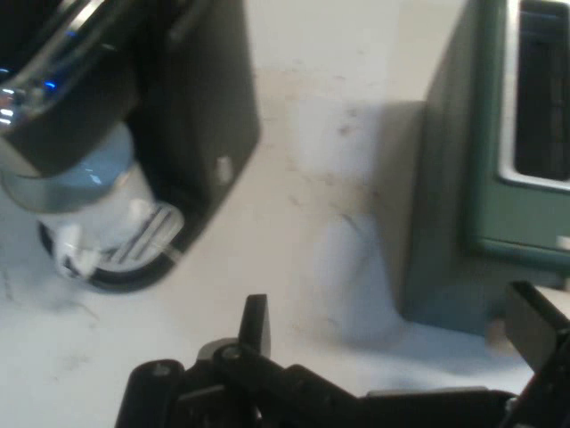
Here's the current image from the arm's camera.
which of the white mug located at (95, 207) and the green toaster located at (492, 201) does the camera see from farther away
Of the white mug located at (95, 207) and the green toaster located at (492, 201), the more distant from the viewpoint is the white mug.

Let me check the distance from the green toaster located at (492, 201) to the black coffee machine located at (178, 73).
From the green toaster located at (492, 201) to the black coffee machine located at (178, 73) it is 7 in.

